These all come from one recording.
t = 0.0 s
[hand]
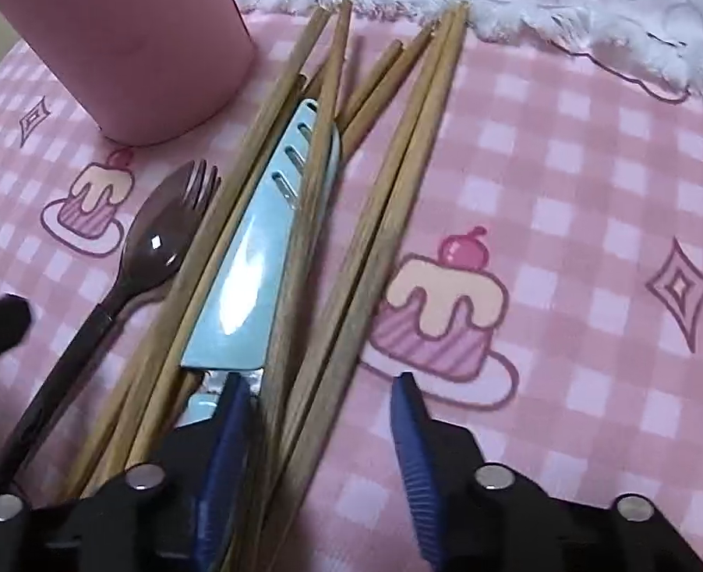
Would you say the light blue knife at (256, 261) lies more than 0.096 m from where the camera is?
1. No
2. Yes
2. Yes
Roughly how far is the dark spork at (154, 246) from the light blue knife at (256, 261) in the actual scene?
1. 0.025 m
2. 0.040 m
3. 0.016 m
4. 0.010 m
2. 0.040 m
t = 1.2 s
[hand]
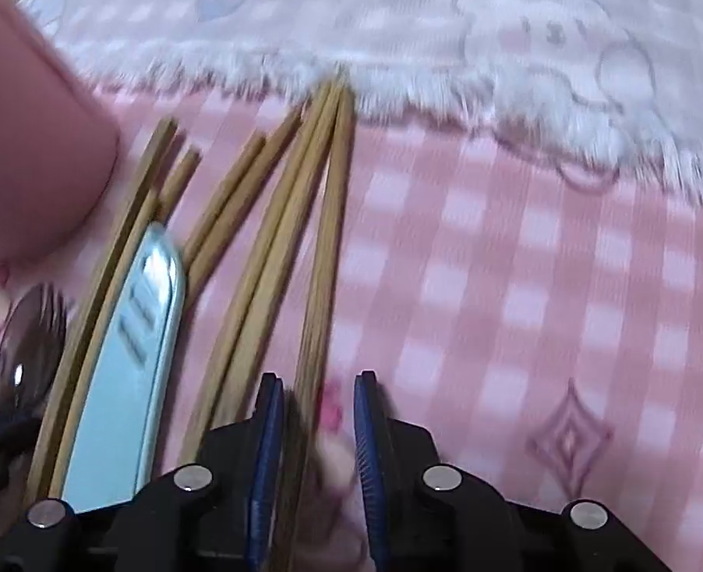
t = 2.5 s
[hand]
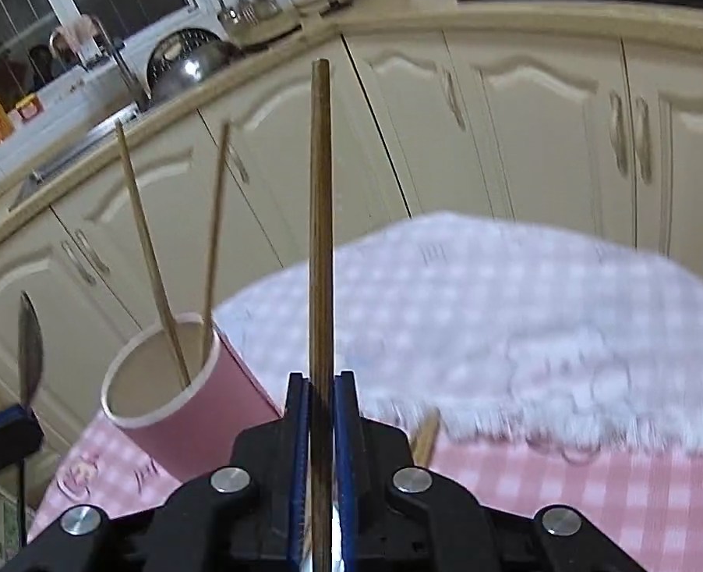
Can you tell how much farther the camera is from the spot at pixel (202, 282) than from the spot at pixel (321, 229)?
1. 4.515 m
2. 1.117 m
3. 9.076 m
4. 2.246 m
2. 1.117 m
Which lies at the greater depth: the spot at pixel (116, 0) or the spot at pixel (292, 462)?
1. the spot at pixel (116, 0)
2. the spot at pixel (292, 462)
1. the spot at pixel (116, 0)
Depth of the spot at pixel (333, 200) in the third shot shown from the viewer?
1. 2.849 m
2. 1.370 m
2. 1.370 m
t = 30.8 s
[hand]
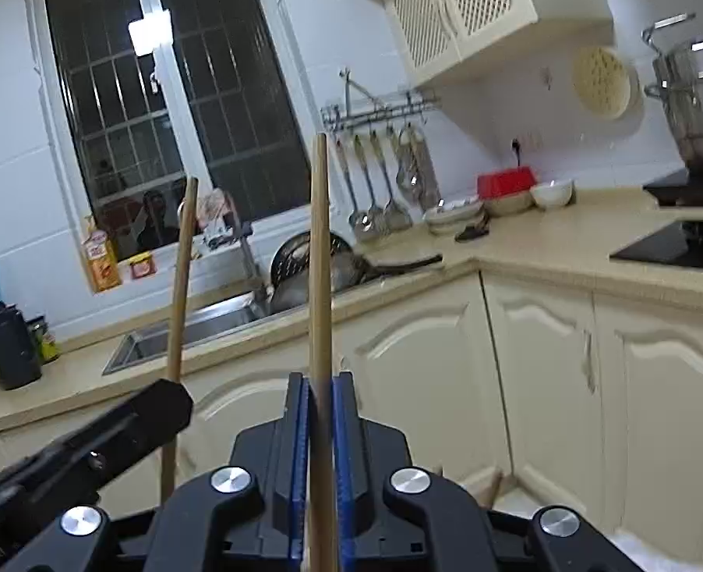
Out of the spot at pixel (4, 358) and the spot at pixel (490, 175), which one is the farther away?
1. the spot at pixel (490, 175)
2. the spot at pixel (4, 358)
1. the spot at pixel (490, 175)
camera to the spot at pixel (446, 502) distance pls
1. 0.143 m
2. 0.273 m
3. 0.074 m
3. 0.074 m
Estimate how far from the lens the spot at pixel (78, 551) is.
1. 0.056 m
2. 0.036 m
1. 0.056 m
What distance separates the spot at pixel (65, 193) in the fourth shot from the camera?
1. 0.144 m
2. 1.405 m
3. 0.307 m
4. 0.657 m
2. 1.405 m
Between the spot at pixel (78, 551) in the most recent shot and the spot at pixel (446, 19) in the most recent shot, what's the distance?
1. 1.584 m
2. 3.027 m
1. 1.584 m
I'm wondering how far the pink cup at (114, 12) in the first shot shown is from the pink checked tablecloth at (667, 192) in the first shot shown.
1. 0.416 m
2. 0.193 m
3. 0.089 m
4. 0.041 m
2. 0.193 m
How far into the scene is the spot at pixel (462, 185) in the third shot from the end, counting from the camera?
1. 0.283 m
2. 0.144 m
2. 0.144 m
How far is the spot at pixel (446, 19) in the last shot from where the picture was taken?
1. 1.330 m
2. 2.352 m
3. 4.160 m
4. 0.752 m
1. 1.330 m
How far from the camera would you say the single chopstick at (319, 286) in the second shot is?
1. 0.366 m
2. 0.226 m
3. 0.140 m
3. 0.140 m
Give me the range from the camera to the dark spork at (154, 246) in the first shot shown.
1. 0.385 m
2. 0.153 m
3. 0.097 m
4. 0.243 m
2. 0.153 m
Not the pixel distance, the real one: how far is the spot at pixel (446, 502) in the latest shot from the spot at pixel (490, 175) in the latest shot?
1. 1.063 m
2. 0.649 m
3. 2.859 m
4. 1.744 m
4. 1.744 m
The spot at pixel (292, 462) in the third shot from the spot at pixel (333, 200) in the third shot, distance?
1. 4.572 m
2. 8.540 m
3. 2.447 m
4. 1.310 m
4. 1.310 m
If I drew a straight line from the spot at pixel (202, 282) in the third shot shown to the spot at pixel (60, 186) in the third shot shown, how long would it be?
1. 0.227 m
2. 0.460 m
2. 0.460 m
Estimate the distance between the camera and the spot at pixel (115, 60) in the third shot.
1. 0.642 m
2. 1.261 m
2. 1.261 m
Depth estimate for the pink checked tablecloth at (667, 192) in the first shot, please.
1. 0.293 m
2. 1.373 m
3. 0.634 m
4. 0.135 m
4. 0.135 m
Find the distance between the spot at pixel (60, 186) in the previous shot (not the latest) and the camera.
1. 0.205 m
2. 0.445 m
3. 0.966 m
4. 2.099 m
3. 0.966 m
